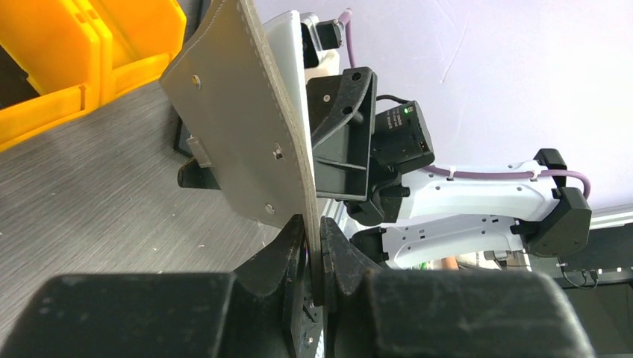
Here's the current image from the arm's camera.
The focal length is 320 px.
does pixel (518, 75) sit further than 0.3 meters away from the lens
yes
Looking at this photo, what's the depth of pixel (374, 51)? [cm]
It's roughly 67.5 centimeters from the lens.
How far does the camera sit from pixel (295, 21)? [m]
The depth is 0.107 meters.
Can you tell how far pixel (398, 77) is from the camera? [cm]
69.0 centimeters, roughly.
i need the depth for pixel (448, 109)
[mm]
It's roughly 701 millimeters from the lens.
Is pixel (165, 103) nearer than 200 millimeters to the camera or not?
no
